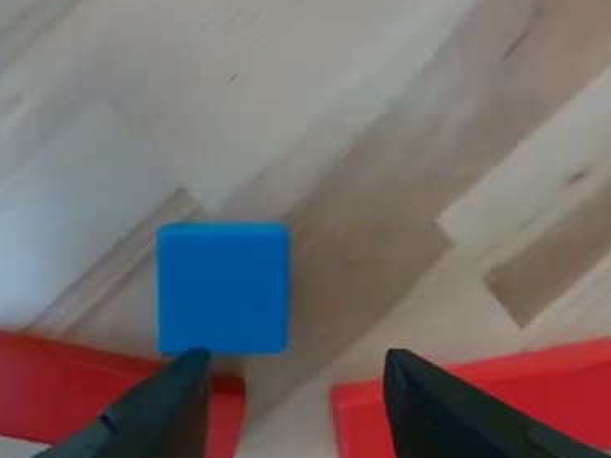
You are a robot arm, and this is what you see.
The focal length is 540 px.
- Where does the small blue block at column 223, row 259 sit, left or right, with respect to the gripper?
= left
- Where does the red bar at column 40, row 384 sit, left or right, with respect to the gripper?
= left
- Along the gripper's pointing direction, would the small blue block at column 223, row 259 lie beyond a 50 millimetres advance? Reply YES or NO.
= NO
